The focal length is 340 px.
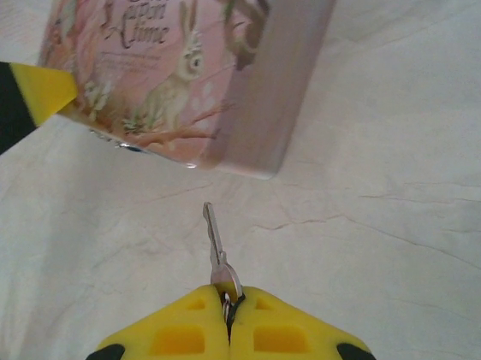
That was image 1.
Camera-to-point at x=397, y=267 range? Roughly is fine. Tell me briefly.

It's roughly 0.20 m from the lens.

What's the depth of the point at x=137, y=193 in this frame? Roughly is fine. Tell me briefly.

0.34 m, roughly.

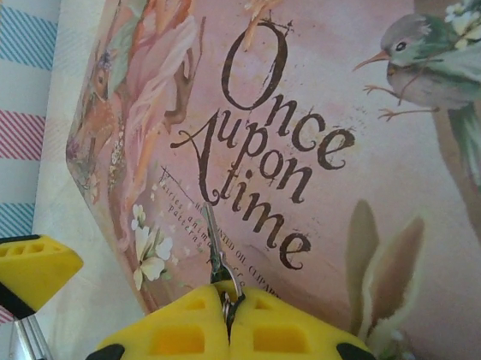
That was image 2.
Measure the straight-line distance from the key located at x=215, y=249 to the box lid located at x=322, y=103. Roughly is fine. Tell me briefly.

Best guess: 0.05 m.

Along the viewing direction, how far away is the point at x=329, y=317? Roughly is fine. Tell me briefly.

Maybe 0.08 m.

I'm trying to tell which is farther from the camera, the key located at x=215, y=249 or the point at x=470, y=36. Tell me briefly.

The key located at x=215, y=249 sits farther back.

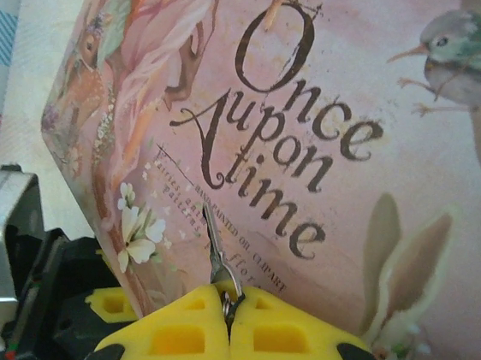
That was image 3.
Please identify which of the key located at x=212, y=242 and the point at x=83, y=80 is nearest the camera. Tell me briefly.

The key located at x=212, y=242 is closer to the camera.

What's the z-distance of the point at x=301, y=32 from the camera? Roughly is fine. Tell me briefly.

Its depth is about 0.09 m.

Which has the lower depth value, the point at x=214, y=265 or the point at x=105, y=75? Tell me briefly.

Closer: the point at x=214, y=265

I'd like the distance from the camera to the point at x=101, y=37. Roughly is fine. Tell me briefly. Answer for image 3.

I'd say 0.16 m.

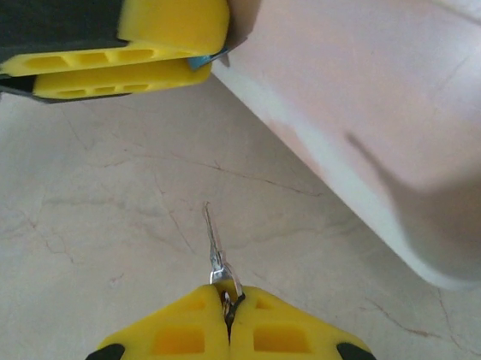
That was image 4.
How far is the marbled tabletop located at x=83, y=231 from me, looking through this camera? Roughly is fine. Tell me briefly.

Somewhere near 0.22 m.

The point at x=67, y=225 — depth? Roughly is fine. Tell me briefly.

The camera is 0.23 m from the point at x=67, y=225.

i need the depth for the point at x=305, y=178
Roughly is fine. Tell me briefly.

I'd estimate 0.18 m.

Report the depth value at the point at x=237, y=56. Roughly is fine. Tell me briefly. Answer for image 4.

0.12 m.

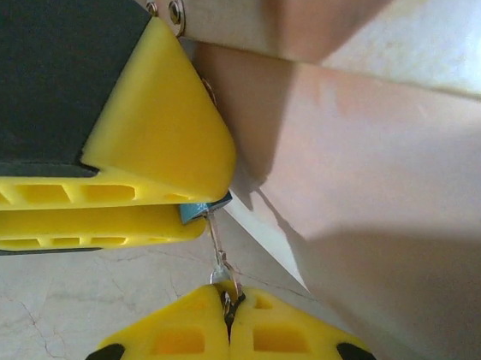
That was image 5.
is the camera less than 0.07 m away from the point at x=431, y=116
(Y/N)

Y.

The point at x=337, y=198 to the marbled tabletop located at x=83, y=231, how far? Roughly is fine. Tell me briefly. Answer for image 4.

Close to 0.16 m.

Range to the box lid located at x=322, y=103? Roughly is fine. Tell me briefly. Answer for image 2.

It's 0.08 m away.

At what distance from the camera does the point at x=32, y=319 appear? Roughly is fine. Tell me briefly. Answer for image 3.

It's roughly 0.14 m from the lens.

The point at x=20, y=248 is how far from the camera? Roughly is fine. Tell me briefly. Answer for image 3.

0.14 m or so.

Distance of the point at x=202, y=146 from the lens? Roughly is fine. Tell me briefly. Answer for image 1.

That's 0.18 m.

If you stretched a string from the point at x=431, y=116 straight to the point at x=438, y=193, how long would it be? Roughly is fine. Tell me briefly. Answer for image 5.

It's about 0.01 m.

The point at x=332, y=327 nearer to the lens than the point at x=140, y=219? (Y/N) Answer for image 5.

Y.

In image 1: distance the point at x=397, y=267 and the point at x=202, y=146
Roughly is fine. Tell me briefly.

Straight line: 0.13 m.

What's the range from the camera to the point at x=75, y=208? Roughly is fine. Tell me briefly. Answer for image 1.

0.40 m, roughly.

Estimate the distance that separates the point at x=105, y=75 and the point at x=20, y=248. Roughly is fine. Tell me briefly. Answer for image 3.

Close to 0.09 m.

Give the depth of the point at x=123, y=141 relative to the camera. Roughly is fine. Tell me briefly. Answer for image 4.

Estimated at 0.24 m.

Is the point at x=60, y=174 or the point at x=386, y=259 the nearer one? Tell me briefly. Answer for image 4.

the point at x=386, y=259

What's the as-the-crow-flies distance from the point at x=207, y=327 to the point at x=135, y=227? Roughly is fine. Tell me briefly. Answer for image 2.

I'd say 0.09 m.

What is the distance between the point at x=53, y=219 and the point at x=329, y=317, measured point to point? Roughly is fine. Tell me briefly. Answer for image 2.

approx 0.53 m

